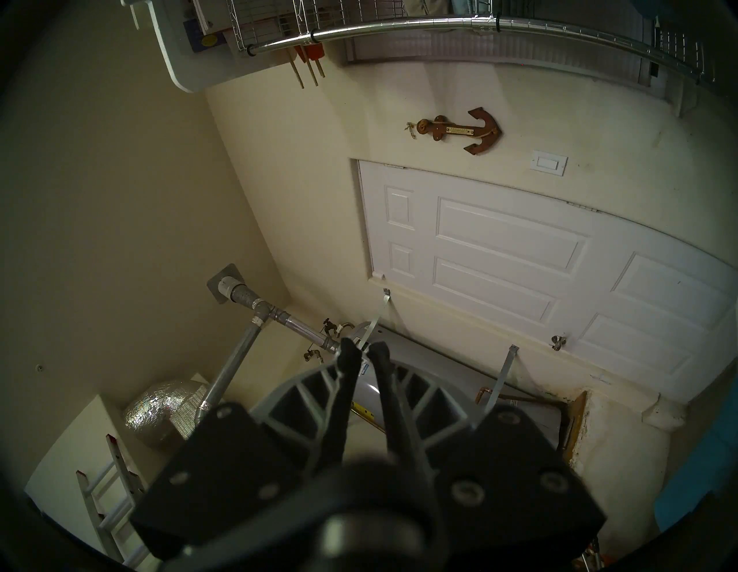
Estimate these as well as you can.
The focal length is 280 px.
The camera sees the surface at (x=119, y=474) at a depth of 113.9cm.
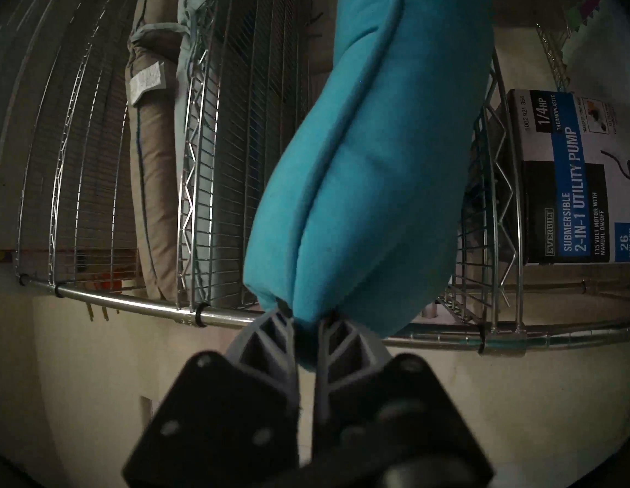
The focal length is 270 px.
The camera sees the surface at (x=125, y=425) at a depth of 103.9cm.
